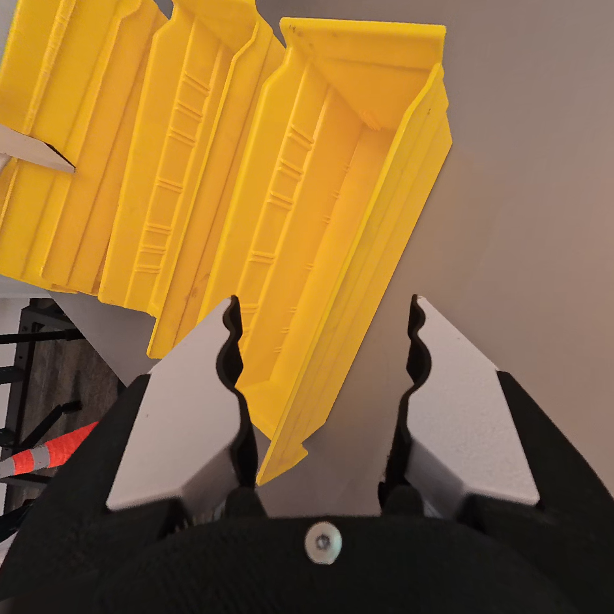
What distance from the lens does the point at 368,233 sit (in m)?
0.179

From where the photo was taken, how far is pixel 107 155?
1.074ft

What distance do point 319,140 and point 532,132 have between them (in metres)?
0.143

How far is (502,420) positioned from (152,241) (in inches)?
14.16

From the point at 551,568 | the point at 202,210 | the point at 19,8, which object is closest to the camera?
the point at 551,568

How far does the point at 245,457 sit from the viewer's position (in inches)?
2.89

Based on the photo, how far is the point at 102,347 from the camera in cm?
57.2

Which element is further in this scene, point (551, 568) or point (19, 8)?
point (19, 8)

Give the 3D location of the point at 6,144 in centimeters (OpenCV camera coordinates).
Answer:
(-23.0, -12.5, 27.1)

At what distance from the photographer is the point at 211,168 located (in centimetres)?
25.1

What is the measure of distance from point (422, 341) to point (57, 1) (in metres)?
0.454

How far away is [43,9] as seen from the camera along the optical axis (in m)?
0.323

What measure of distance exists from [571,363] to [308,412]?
0.182m

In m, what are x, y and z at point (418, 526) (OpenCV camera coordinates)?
(0.018, 0.036, 0.049)

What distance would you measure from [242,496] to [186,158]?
0.343 m

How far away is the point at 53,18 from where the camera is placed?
329 millimetres

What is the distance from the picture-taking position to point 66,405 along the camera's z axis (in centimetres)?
231.8

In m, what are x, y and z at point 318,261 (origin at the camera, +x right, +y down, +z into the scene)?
(0.013, -0.041, 0.291)

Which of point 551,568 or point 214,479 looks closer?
point 551,568

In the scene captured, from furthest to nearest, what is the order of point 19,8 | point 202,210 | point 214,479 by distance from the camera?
point 19,8 → point 202,210 → point 214,479

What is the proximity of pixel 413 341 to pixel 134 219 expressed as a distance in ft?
1.046

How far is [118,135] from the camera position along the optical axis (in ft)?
1.070
